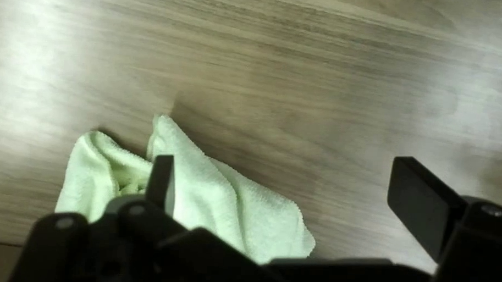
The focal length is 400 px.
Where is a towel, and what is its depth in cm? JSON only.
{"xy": [224, 203], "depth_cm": 26.9}
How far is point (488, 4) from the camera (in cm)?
32.4
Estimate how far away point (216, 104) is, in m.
0.33
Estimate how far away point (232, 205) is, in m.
0.27
